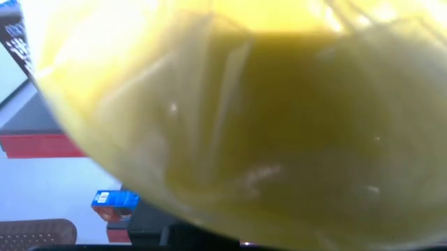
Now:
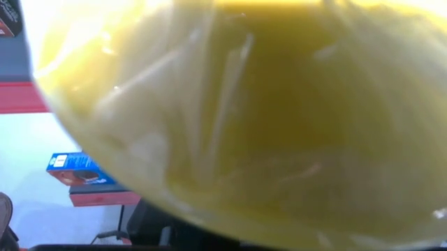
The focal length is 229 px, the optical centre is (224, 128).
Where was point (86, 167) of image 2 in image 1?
[124, 204]
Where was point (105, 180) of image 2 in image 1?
hidden
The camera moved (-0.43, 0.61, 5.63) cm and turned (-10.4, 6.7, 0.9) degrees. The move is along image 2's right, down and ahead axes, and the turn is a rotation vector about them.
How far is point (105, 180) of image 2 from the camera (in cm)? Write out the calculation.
Match in image 1: hidden, so can't triangulate
Depth by eye ≈ 60.3 cm
